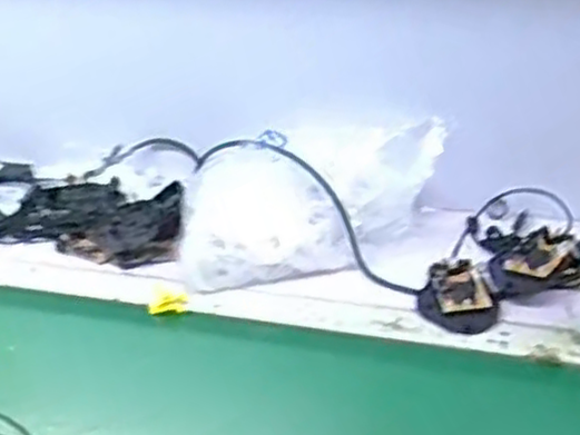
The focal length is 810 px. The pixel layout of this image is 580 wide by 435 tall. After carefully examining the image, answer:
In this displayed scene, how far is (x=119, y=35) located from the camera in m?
1.038

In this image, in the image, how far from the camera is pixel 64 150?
1103 millimetres

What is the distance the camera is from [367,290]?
2.670 feet

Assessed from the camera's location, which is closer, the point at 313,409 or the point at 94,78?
the point at 313,409

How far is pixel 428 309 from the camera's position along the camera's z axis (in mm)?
761

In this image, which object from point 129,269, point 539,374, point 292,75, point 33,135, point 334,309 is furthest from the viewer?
point 33,135

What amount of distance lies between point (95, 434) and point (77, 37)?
584 millimetres

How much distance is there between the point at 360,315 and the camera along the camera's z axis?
2.499 feet

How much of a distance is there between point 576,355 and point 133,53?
2.163ft

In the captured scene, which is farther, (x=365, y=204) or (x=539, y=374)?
(x=365, y=204)

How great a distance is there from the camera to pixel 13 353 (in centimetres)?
76.9

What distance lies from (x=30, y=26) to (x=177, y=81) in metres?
0.208

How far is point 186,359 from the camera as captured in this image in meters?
0.744

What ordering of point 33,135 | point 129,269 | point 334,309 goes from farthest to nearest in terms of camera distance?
point 33,135
point 129,269
point 334,309

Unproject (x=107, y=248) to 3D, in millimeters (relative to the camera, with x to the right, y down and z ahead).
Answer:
(-201, 34, 903)

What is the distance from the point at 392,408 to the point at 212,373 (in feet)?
0.543

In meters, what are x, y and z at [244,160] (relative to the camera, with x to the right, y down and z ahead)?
(-0.050, -0.063, 0.896)

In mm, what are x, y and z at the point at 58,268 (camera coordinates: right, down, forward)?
(-250, 55, 886)

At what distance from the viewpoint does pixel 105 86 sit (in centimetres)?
106.3

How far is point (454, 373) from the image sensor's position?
0.715 meters

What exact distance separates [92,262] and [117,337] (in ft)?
0.465

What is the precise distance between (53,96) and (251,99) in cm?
27.6

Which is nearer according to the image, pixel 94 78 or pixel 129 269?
pixel 129 269
